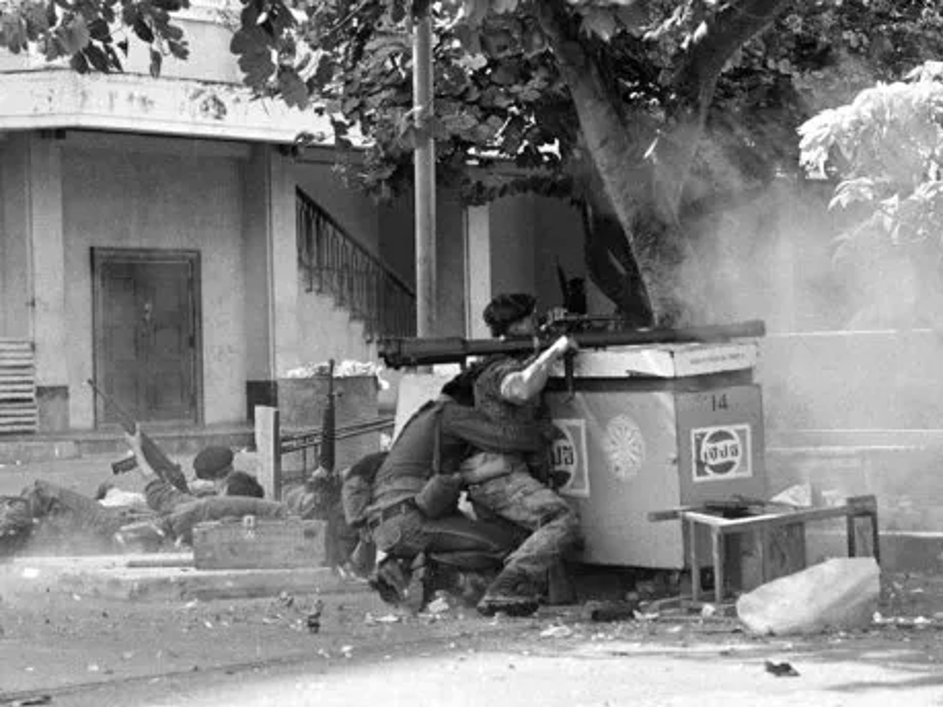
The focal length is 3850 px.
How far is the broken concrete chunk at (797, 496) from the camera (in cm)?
1788.5
